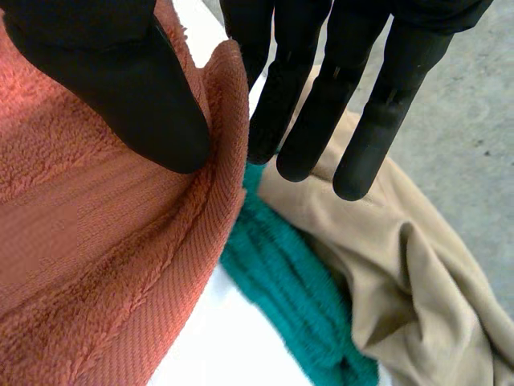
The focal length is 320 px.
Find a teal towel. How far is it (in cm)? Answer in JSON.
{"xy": [289, 289], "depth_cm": 20.3}
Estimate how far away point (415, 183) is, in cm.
56.1
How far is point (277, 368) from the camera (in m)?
0.20
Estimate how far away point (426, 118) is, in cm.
52.2
